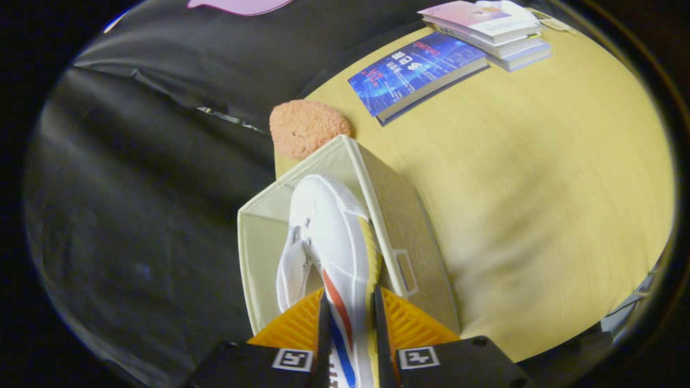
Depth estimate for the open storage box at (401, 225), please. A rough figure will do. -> 19cm.
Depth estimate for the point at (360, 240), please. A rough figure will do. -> 14cm.
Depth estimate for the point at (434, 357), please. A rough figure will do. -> 5cm.
